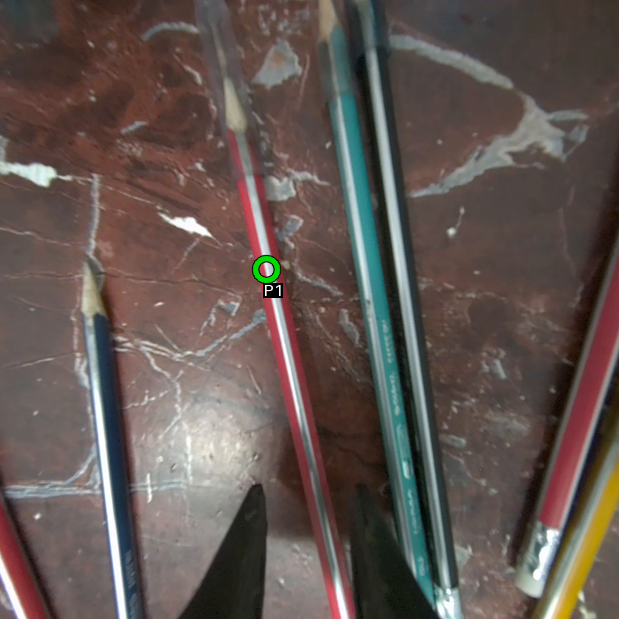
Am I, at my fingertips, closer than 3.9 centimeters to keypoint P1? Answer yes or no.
no
